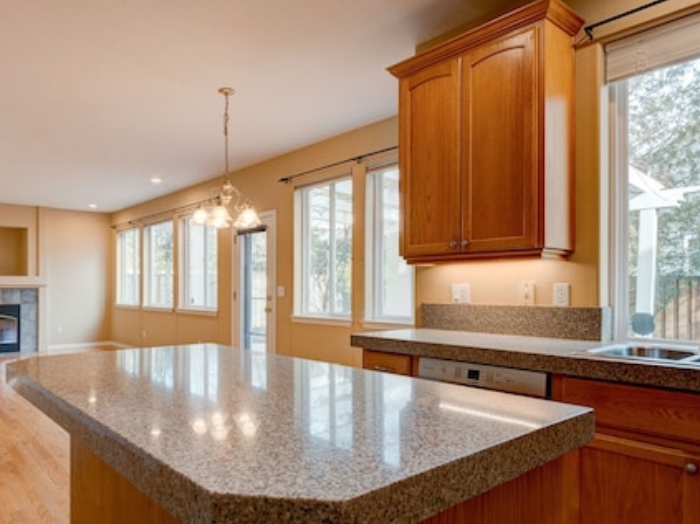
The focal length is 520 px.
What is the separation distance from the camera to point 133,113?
396 centimetres

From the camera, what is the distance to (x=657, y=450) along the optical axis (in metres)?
1.74

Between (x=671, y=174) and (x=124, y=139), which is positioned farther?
(x=124, y=139)

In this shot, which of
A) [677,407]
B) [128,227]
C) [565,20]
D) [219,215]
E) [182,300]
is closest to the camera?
[677,407]

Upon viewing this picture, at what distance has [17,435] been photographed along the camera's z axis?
3.53 metres

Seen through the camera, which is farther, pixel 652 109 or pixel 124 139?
pixel 124 139

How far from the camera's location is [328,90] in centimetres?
369

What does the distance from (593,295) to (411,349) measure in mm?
821

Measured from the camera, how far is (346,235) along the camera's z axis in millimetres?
4779

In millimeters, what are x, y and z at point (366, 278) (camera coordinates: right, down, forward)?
(122, 148, 4481)

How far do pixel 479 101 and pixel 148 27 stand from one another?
1753 mm

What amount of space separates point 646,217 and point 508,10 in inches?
46.7

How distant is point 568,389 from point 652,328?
2.33 ft

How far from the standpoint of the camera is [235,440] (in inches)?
31.8

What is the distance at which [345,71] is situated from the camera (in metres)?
3.40

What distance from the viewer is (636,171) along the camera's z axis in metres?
2.49

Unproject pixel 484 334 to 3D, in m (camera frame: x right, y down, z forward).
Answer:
(0.65, 0.37, 2.66)

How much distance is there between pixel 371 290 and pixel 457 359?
2258 millimetres

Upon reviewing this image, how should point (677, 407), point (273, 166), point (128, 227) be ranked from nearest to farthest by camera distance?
point (677, 407) < point (273, 166) < point (128, 227)

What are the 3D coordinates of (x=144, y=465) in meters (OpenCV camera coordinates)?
(-0.30, 0.30, 0.71)

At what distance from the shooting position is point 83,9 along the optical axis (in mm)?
2474

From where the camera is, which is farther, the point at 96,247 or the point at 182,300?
the point at 96,247

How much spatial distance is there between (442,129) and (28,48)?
2.39 m
